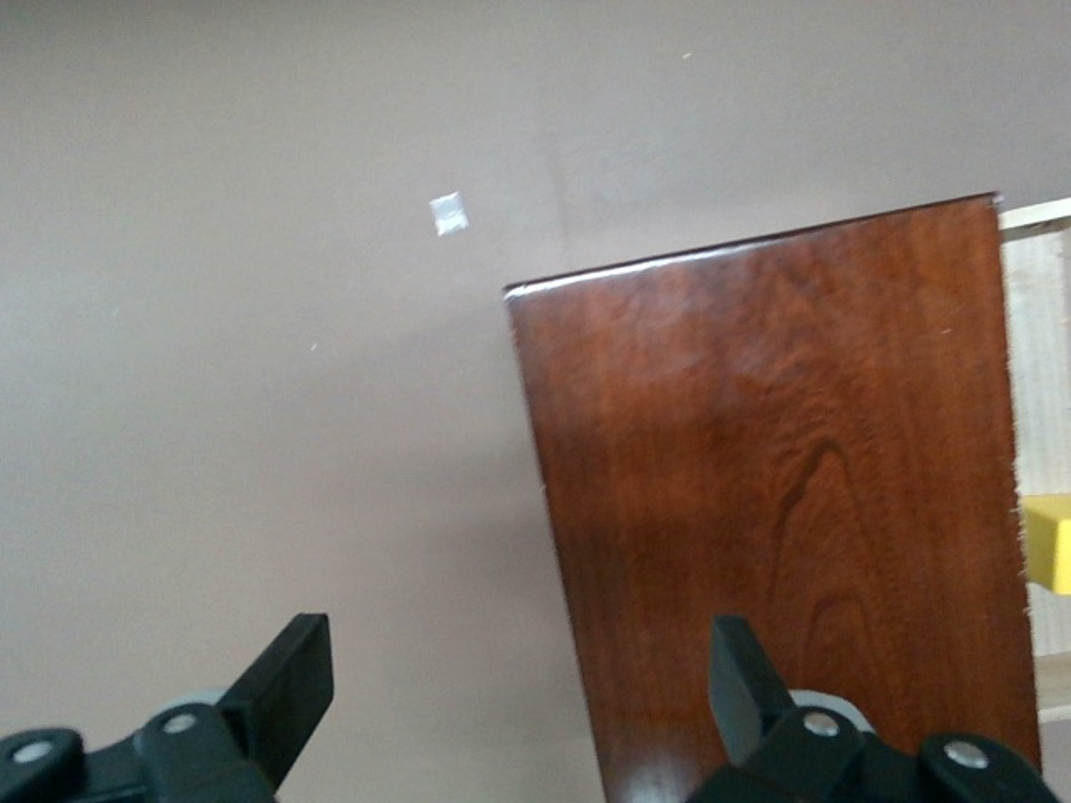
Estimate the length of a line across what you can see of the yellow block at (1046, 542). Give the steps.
Real size ≈ 6.1 cm
Opposite edges: (1046, 496), (1046, 588)
Apparent size = 588 − 496 = 92 px
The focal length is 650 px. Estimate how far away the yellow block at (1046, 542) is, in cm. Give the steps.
Depth = focal length × real size ÷ apparent size = 650 × 6.1 ÷ 92 = 43.1 cm
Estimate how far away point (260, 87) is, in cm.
53.9
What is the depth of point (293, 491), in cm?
59.6
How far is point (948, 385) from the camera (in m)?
0.340
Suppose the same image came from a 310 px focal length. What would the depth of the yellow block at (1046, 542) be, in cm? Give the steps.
Depth = focal length × real size ÷ apparent size = 310 × 6.1 ÷ 92 = 20.6 cm
